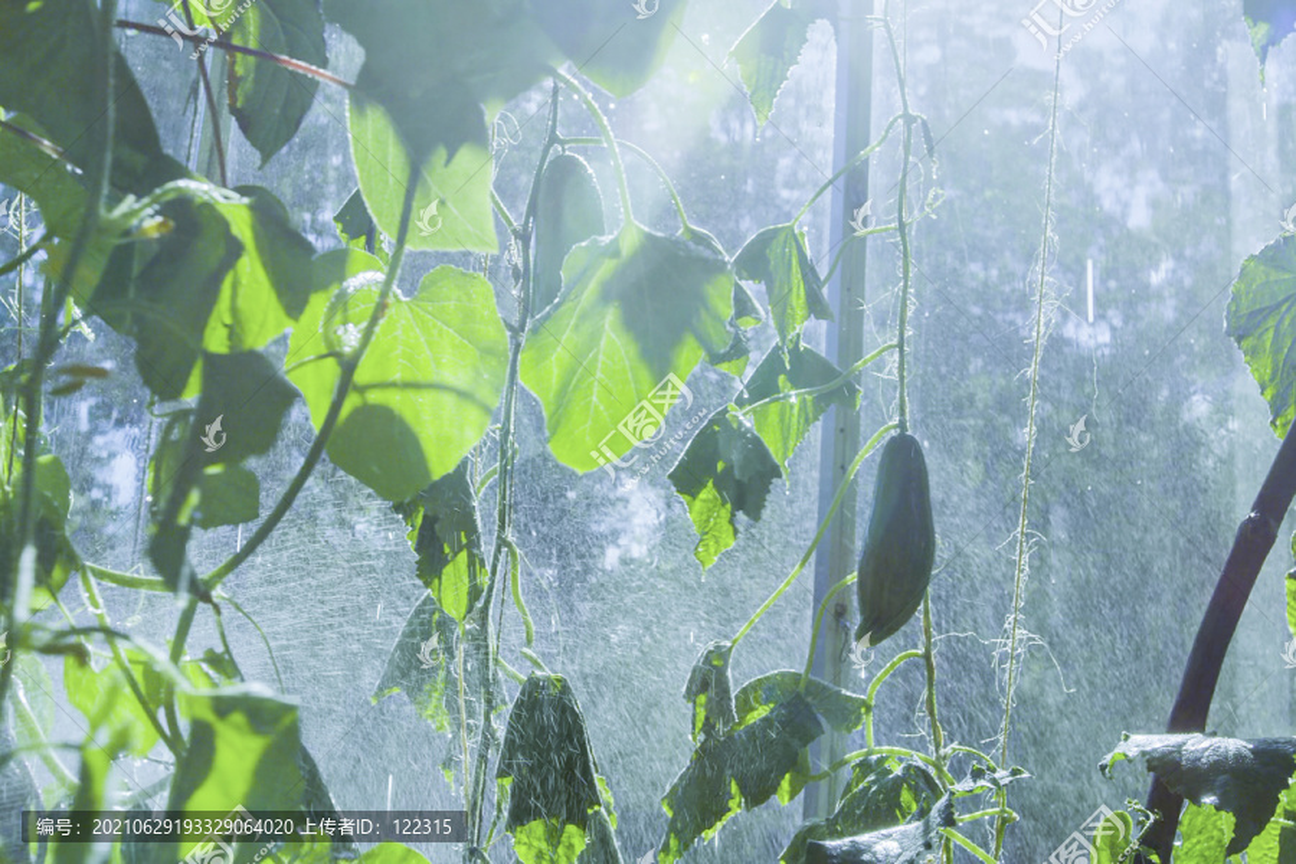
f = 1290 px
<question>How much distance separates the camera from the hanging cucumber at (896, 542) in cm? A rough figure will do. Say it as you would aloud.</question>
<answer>Eighty-one centimetres.</answer>
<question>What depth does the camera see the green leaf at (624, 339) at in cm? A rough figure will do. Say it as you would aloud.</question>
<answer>Seventy-three centimetres.</answer>
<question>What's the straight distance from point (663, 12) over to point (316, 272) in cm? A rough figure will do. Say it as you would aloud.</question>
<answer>Twenty-two centimetres.</answer>
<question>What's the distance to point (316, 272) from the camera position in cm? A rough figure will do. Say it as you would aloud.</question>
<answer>Sixty-seven centimetres.</answer>
